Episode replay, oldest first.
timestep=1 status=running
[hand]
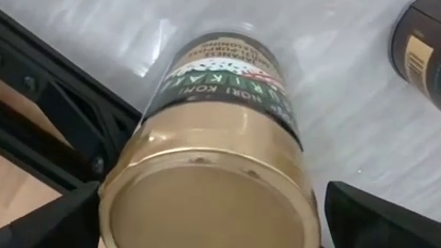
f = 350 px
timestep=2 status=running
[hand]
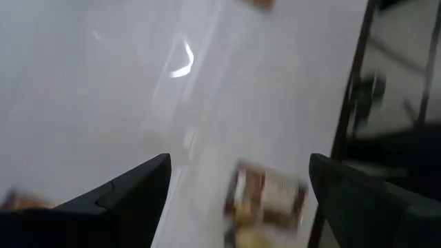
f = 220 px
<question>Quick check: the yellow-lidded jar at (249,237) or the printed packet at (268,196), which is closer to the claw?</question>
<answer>the yellow-lidded jar</answer>
